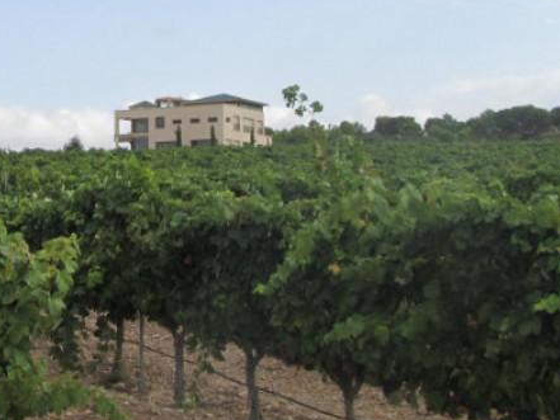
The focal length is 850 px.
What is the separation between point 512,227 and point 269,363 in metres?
5.03

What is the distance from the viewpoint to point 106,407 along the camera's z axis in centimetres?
383

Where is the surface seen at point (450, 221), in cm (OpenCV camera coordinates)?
(83, 6, 421)

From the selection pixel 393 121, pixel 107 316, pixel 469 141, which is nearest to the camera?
pixel 107 316

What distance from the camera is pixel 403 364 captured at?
477cm

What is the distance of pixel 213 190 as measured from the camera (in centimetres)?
767

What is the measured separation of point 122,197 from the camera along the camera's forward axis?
7.29 meters

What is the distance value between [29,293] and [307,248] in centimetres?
184

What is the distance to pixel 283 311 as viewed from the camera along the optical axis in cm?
547

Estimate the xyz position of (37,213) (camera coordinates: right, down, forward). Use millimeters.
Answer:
(-2338, 38, 8011)

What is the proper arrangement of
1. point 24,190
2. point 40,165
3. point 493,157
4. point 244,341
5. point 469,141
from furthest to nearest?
1. point 469,141
2. point 493,157
3. point 40,165
4. point 24,190
5. point 244,341

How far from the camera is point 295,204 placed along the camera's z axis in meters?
6.00

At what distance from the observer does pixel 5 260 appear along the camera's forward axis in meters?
3.76

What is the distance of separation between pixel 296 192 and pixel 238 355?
6.17 feet

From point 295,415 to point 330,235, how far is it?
253 centimetres

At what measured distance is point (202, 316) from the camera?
6.53m

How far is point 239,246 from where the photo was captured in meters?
6.15

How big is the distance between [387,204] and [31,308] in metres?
2.08

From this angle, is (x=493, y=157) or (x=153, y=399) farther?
(x=493, y=157)

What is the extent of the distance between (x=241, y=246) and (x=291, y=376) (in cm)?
263

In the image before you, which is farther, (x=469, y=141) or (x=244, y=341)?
(x=469, y=141)

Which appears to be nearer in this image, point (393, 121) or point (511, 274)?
point (511, 274)

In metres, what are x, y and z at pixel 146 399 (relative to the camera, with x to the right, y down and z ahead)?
(-1.18, 1.68, 7.46)
